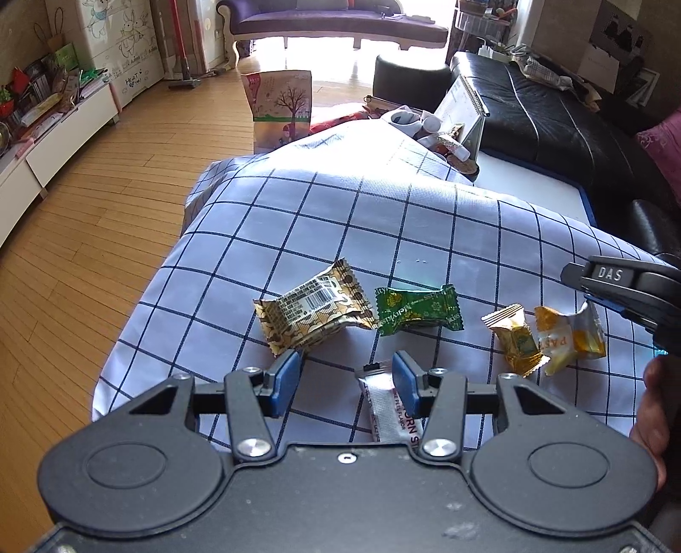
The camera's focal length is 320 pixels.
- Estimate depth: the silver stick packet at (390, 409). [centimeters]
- 17.3 cm
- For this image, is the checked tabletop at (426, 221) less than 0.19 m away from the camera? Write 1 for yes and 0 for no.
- 0
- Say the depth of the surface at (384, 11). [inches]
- 64.5 in
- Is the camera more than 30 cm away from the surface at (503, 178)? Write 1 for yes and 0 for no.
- 1
